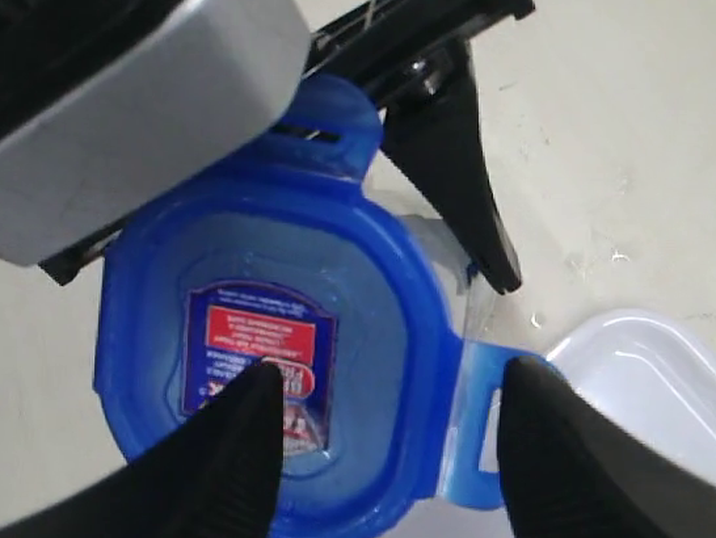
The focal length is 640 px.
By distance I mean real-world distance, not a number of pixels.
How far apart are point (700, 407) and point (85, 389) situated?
0.296 meters

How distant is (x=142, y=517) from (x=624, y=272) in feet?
0.885

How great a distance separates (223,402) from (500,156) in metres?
0.251

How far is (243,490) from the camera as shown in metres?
0.091

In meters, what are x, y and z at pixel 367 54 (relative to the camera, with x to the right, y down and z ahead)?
(0.002, -0.048, 0.145)

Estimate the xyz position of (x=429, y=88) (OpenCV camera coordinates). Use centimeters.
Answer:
(1.7, -4.3, 15.2)

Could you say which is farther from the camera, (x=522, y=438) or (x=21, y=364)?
(x=21, y=364)

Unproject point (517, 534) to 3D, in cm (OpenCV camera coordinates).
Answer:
(2.6, 4.4, 10.8)

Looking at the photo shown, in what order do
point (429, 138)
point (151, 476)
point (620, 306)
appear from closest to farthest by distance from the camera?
point (151, 476), point (429, 138), point (620, 306)

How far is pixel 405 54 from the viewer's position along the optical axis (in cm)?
14.4

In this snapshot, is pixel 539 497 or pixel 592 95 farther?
pixel 592 95

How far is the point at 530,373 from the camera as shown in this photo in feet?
0.354

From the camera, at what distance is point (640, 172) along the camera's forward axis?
0.989 ft

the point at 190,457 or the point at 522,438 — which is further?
the point at 522,438

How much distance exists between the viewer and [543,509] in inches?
3.70

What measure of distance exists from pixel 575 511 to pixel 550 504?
1.1 centimetres

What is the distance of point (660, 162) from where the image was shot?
0.301 m

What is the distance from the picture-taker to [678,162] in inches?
11.76

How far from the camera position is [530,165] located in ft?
1.032

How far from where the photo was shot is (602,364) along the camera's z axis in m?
0.286

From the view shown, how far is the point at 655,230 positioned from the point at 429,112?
0.183 meters

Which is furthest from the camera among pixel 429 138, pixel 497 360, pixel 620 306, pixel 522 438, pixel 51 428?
pixel 51 428

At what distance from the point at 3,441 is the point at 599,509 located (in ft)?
1.175
